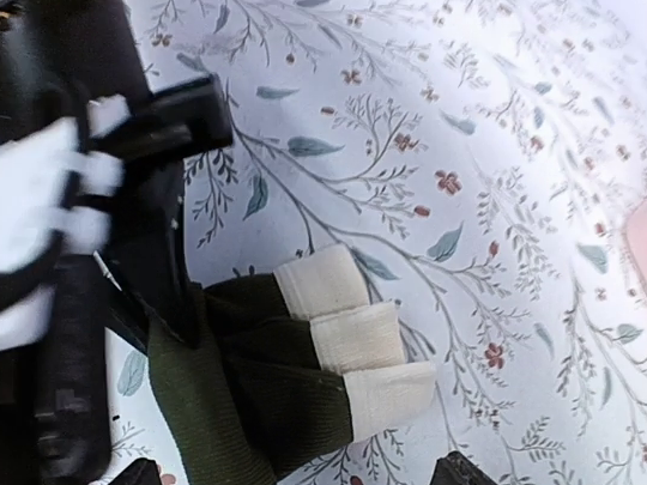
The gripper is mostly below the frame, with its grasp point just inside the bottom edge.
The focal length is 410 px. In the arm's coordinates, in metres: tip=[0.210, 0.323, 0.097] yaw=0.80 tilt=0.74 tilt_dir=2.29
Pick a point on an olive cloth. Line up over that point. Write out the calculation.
Olive cloth: pixel (298, 374)
Going straight down, the gripper lands at: (284, 445)
Gap right in the image ≈ 0.006 m
Gap up in the image ≈ 0.030 m
Image right, in the arm's axes = (cos(yaw), sin(yaw)) = (cos(0.80), sin(0.80)) = (0.697, 0.717)
Image up, in the arm's axes = (-sin(yaw), cos(yaw)) = (-0.717, 0.697)
Move = gap right × image right + gap up × image up = 0.006 × (0.697, 0.717) + 0.030 × (-0.717, 0.697) = (-0.017, 0.025) m
Target = tip + move = (0.210, 0.323) + (-0.017, 0.025) = (0.193, 0.348) m
Length of the move = √((-0.017)² + 0.025²) = 0.030 m
Lined up already (within 0.02 m)? 0.030 ≥ 0.02, so no
